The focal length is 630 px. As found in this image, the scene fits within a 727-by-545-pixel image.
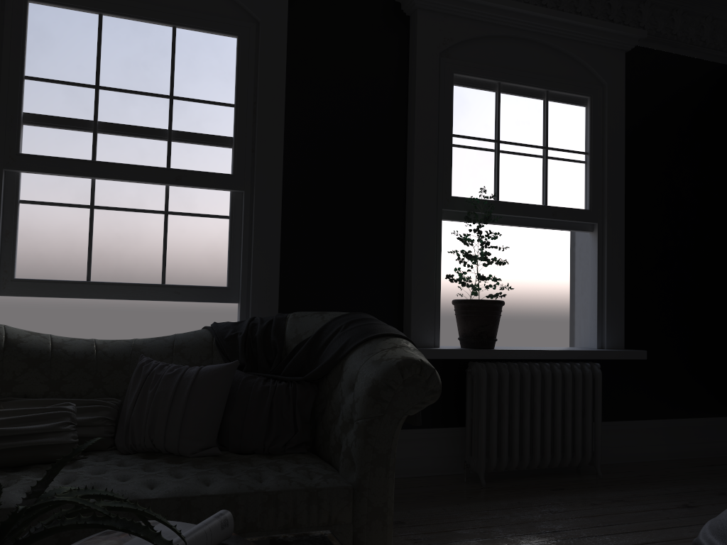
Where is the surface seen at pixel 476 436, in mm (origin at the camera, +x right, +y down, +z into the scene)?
(772, 1036, 4319)

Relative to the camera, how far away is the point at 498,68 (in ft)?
15.5

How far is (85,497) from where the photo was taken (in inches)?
34.4

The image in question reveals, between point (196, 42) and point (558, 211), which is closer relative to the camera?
point (196, 42)

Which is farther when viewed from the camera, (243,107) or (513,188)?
(513,188)

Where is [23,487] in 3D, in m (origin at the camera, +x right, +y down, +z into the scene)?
(-1.26, 0.75, 2.33)

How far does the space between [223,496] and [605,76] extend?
4345 mm

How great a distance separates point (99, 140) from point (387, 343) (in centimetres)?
222

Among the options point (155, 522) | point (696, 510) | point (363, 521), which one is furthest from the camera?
point (696, 510)

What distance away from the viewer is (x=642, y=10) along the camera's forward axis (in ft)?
17.2

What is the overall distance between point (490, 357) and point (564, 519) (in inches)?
47.0

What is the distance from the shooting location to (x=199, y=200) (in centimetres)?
402

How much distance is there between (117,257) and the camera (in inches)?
151

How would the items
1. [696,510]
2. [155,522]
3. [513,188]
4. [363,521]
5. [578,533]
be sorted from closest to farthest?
[155,522]
[363,521]
[578,533]
[696,510]
[513,188]

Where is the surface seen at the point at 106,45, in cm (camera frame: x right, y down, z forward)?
(-156, -145, 381)

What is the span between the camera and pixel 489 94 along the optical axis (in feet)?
15.4

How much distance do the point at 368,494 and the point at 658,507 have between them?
223 centimetres

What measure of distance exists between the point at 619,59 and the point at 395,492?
3.79 m

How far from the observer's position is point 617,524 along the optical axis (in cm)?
348

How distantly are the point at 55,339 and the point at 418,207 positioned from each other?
2.44 m

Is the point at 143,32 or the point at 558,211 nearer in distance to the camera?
the point at 143,32

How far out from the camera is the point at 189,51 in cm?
398

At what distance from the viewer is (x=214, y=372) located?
302cm
